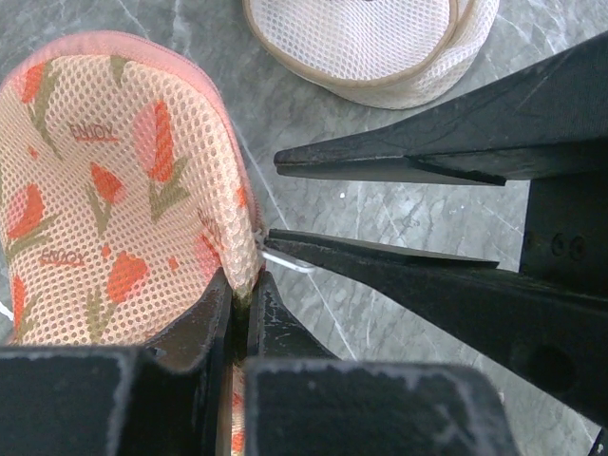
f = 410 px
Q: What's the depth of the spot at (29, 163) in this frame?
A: Around 168 millimeters.
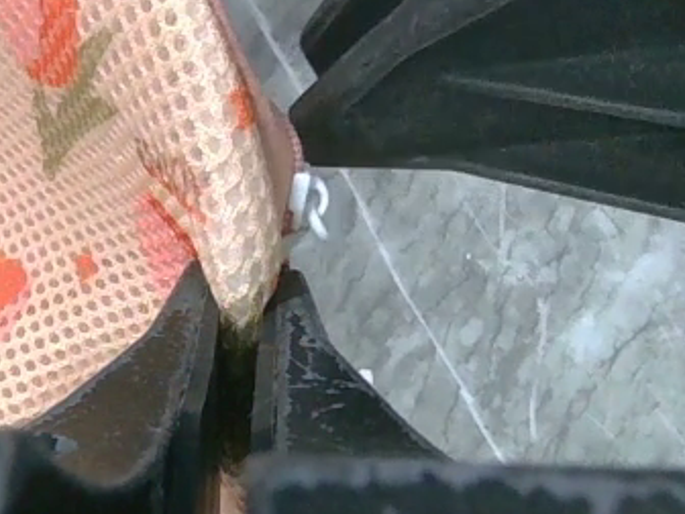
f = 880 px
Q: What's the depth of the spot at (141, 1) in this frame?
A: Around 116 millimeters.
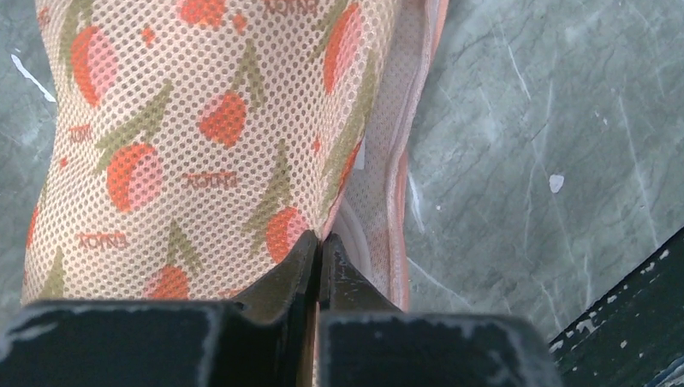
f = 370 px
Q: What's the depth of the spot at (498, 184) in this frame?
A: Around 208 millimeters.
